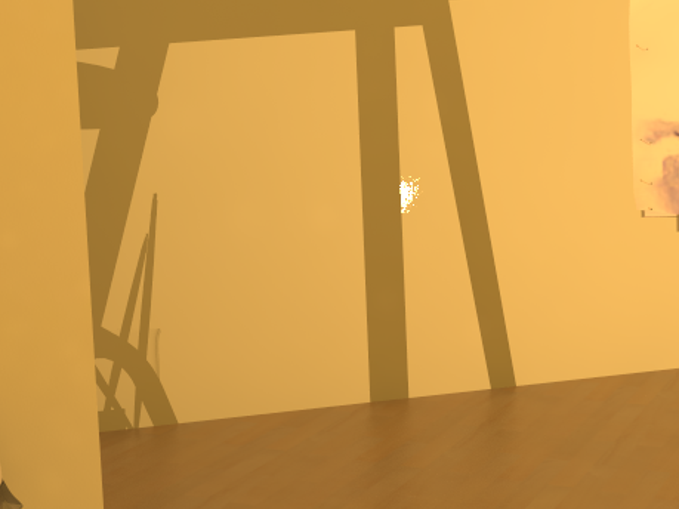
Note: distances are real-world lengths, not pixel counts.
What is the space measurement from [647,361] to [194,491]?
68.4 inches

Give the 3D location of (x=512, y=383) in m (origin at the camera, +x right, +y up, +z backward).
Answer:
(0.54, -0.40, -4.05)

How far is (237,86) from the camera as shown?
3628 millimetres

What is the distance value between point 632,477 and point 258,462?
946 millimetres

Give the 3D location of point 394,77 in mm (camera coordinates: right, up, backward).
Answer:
(158, 499, -3773)

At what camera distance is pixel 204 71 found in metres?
3.59

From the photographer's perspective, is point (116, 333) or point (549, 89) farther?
point (549, 89)

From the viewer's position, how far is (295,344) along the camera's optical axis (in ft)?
12.4

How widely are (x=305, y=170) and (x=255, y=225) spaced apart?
21 centimetres

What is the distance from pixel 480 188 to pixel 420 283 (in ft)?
1.09

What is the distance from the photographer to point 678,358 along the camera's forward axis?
4.24 meters

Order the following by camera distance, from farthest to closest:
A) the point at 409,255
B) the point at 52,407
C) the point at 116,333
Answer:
the point at 409,255 > the point at 116,333 > the point at 52,407

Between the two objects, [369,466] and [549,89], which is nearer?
[369,466]

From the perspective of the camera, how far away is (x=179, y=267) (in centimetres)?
365

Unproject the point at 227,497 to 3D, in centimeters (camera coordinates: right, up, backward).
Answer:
(-26, -57, -308)

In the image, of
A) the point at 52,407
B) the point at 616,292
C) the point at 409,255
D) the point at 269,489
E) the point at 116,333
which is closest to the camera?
the point at 52,407

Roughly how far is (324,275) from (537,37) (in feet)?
3.11

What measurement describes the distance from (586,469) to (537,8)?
56.0 inches

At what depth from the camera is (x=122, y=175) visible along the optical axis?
356 centimetres

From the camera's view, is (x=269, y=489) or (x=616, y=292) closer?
(x=269, y=489)

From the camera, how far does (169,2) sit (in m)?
3.54

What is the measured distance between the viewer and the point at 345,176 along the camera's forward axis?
377 cm

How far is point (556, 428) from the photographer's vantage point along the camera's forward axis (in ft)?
11.8
